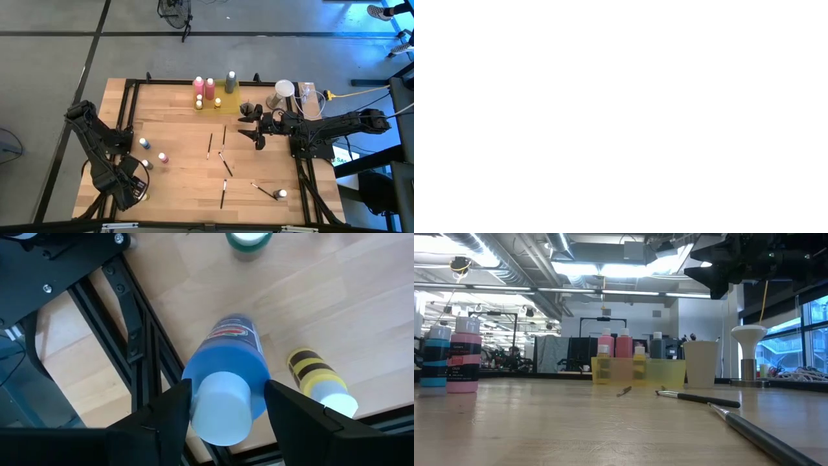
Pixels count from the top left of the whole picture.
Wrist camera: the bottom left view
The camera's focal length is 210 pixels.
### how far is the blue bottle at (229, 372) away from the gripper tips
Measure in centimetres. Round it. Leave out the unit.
1

